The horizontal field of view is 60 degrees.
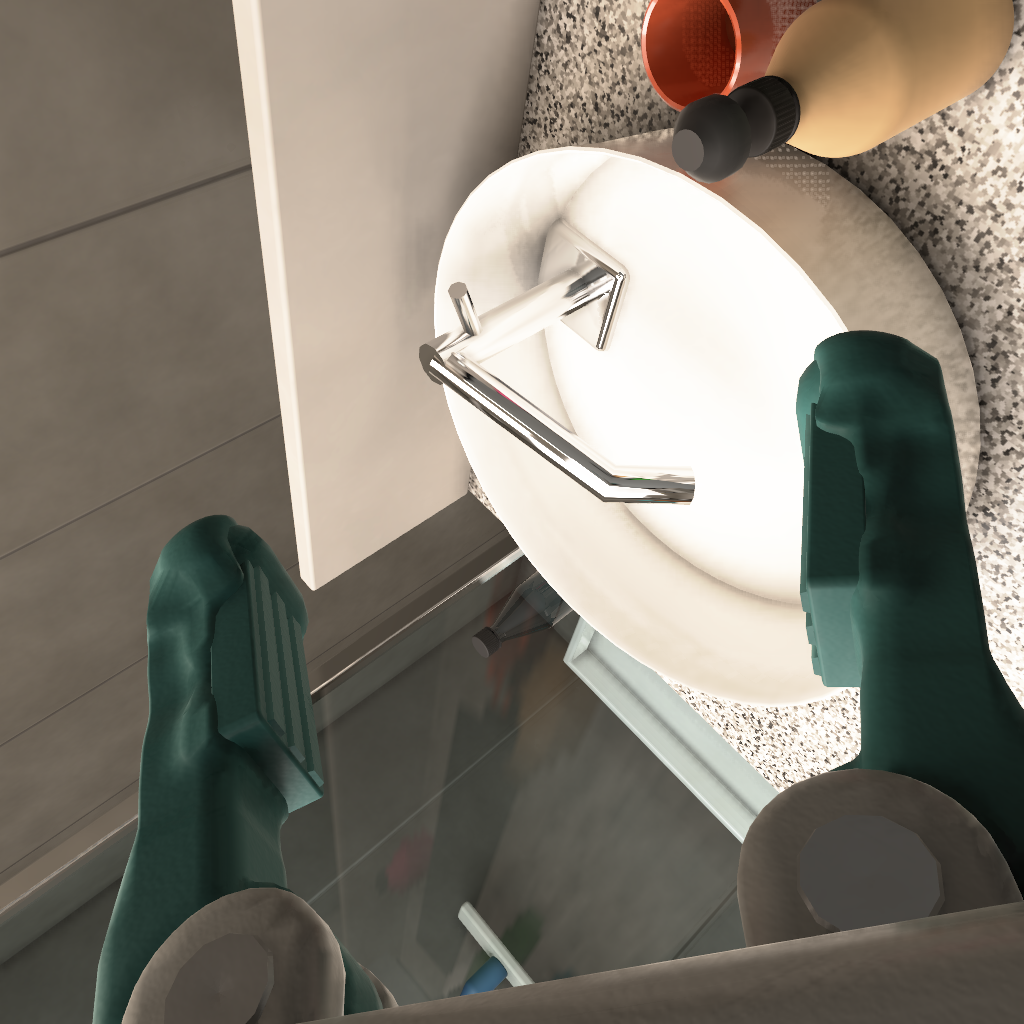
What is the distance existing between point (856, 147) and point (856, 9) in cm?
6.2

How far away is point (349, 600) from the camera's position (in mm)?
2309

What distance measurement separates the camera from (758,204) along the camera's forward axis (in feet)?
1.721

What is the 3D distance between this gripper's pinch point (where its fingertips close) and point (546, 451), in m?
0.574

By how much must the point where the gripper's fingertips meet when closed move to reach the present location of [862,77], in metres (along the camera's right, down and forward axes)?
(0.162, -0.201, 0.291)

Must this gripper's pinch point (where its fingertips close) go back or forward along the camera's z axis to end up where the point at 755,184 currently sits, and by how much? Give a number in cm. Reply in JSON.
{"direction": "forward", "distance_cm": 42.0}

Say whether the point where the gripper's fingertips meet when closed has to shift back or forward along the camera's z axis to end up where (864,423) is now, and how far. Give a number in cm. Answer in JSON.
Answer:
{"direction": "back", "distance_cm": 2.6}

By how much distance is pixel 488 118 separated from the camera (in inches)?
29.58

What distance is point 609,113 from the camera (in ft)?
2.336

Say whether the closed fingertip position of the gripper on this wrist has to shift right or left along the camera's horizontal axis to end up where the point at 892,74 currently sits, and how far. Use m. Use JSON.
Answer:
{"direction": "right", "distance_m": 0.178}

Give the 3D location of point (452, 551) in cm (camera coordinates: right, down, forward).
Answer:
(-17.3, 11.5, 256.9)

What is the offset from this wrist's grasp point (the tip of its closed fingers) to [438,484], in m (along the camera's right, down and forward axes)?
(-0.098, -0.033, 1.023)

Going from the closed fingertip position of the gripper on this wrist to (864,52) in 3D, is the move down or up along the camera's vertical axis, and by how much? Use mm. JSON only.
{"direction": "up", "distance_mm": 212}

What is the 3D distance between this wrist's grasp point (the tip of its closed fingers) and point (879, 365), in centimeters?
4.8

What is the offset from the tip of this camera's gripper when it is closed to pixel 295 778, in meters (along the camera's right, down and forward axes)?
(-0.027, 0.033, -0.023)

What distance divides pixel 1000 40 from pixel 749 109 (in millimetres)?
175

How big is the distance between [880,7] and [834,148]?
63 millimetres

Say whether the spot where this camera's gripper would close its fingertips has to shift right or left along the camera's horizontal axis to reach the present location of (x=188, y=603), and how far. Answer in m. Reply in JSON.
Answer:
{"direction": "left", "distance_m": 0.043}

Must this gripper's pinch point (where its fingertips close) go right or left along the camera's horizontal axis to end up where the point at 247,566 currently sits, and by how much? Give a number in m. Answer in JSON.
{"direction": "left", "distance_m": 0.037}

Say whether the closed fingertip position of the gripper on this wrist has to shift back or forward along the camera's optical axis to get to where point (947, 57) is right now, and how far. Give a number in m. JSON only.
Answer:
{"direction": "forward", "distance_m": 0.315}
